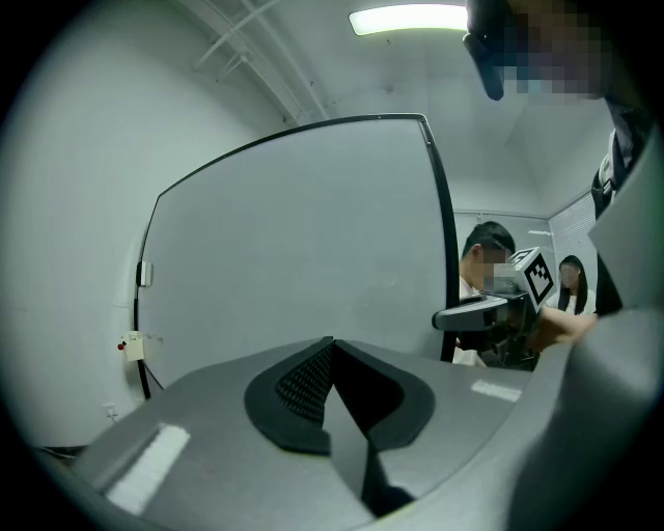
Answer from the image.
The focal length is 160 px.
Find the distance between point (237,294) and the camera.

Around 218 mm

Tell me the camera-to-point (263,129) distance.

Around 1410 mm

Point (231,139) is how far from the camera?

Around 1092 mm

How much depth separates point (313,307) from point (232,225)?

Around 37 mm

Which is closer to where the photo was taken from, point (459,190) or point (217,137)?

Point (217,137)

